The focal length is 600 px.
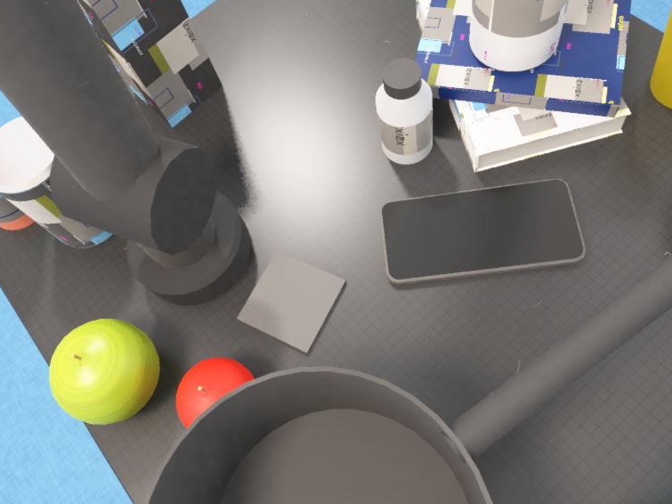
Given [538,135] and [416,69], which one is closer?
[416,69]

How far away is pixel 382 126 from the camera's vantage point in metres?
0.506

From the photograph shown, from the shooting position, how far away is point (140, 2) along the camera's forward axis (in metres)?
0.486

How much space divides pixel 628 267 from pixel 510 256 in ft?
0.295

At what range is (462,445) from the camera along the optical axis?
12.92 inches

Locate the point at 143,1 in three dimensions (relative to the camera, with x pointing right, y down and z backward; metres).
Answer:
(-0.156, -0.203, -0.488)

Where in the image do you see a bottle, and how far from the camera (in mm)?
(405, 112), 478 mm

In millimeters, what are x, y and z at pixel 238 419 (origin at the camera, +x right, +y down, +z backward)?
(-64, 111, -396)

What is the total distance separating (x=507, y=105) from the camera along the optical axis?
51.8cm

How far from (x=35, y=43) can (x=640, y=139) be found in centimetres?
46.3

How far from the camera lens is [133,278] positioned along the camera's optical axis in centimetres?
53.6

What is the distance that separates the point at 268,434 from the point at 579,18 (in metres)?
0.436

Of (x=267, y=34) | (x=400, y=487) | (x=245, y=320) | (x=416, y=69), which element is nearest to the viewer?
(x=400, y=487)

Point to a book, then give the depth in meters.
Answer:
(545, 86), 0.502 meters

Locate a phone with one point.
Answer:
(481, 231)

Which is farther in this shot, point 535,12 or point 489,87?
point 489,87

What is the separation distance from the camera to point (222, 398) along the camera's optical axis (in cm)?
36.0

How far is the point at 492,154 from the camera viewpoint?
20.09 inches

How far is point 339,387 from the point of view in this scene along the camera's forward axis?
394 millimetres

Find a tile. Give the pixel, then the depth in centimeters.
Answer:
(292, 301), 49.9 centimeters
